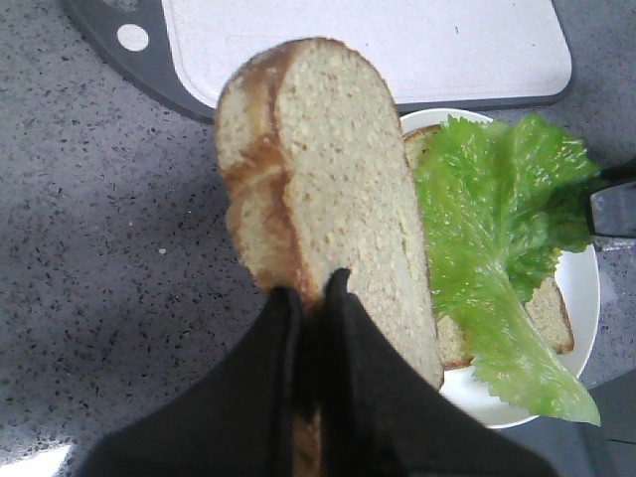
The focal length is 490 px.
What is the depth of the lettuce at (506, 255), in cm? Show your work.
Physical span ≈ 15.1 cm
Endpoints: (506, 125), (507, 401)
Span in pixels = √((507 − 506)² + (401 − 125)²) = 276 px
Depth = focal length × physical span / span in pixels = 490 × 15.1 / 276 = 26.8 cm
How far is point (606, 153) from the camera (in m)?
0.380
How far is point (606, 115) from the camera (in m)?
0.392
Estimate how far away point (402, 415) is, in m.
0.067
